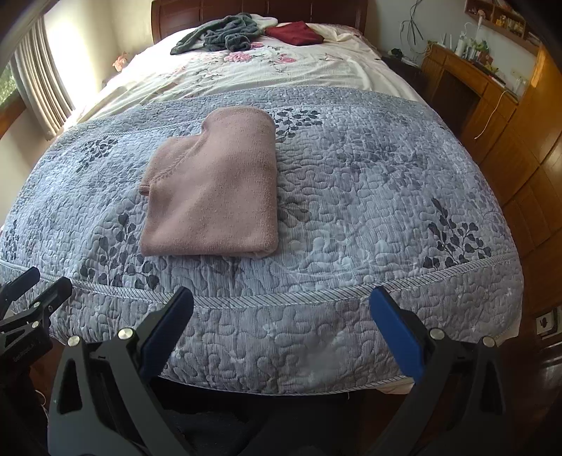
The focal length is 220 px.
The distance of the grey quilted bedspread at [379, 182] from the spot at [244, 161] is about 9.4 inches.
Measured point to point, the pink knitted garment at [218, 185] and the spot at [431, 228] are 14.1 inches apart.
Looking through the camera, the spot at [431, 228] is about 12.2 inches away.
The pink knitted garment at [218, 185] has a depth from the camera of 11.7 inches.
